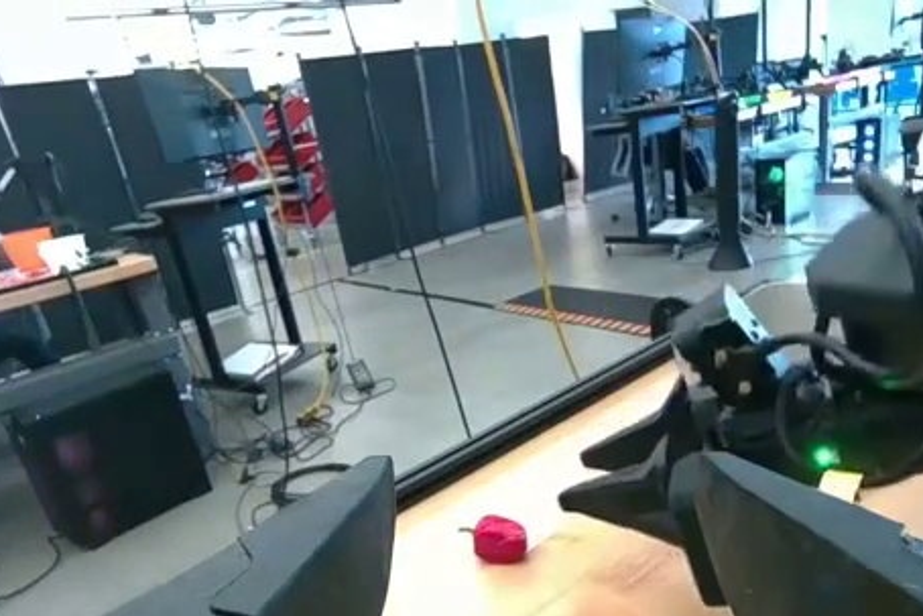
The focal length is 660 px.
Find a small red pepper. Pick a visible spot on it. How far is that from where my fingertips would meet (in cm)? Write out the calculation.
Where the fingertips would meet: pixel (542, 488), depth ≈ 11.0 cm
Small red pepper: pixel (501, 545), depth ≈ 43.5 cm
Forward = object depth - fingertip depth = 43.5 - 11.0 = 32.5 cm
Right of the fingertips ≈ 0.3 cm
Down from the fingertips ≈ 9.5 cm
Total distance = sqrt(forward^2 + right^2 + down^2) = sqrt(32.5^2 + 0.3^2 + 9.5^2) = 33.9 cm
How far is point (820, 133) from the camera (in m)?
4.724
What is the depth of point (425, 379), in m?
3.367
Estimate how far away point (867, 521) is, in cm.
7.7
